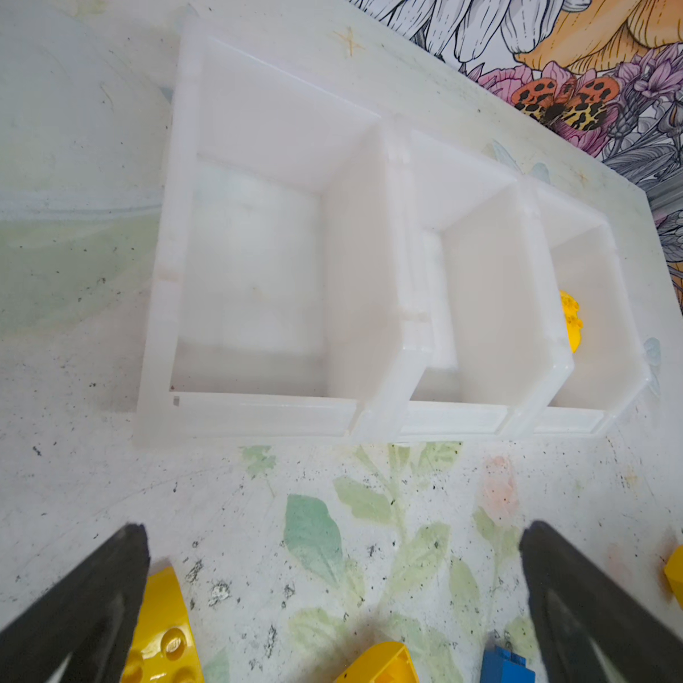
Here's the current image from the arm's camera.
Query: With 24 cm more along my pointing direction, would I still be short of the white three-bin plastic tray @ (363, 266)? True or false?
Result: False.
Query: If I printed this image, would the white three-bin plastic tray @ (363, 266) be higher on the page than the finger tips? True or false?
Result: True.
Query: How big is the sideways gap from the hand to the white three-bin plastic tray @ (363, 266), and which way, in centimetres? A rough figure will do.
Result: 2 cm right.
